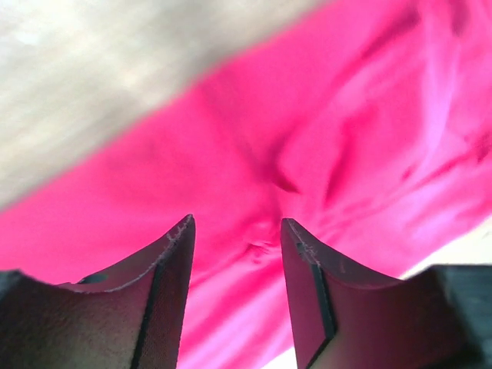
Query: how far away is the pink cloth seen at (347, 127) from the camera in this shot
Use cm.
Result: Estimated at 19.1 centimetres.
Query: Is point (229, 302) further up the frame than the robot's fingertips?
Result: No.
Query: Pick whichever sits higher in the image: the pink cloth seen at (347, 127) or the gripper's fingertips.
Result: The pink cloth seen at (347, 127) is higher in the image.
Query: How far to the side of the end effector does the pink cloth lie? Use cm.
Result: Maybe 6.8 centimetres to the right.
